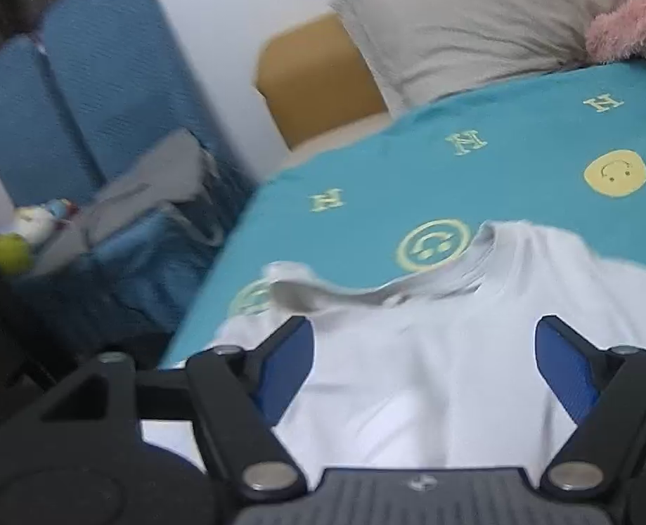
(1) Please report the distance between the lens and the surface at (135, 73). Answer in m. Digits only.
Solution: 1.140
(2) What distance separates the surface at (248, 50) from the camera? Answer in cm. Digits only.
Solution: 108.0
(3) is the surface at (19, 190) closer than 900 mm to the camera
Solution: No
